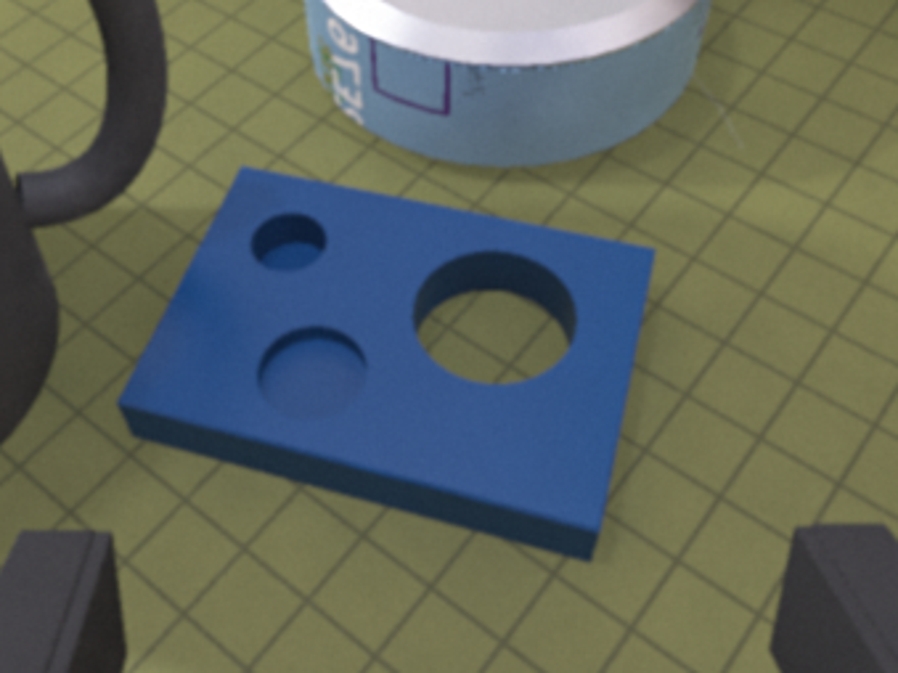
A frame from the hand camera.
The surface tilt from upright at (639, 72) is 0 deg.
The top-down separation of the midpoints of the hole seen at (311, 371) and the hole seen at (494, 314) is 3.2 centimeters.
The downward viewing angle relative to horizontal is 56 deg.
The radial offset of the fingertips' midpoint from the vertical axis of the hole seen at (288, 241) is 8.5 centimeters.
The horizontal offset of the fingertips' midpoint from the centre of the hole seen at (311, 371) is 5.7 centimeters.
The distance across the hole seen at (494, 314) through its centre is 2.8 centimeters.
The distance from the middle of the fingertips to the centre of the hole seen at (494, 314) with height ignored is 6.5 centimeters.
